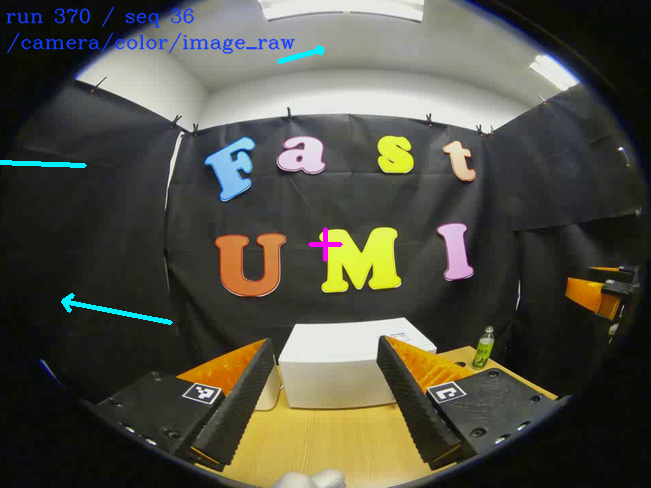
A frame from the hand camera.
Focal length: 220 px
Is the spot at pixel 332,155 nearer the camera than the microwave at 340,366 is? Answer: no
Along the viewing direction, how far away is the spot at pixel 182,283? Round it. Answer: 0.77 metres
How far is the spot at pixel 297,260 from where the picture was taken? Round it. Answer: 0.86 metres
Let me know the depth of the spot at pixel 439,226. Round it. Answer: 0.88 metres
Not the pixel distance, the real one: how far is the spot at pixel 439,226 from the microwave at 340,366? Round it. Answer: 0.78 metres
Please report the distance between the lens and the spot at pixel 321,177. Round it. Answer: 0.91 metres
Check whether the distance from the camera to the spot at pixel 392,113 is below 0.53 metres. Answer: no
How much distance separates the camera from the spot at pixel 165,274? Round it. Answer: 0.74 metres
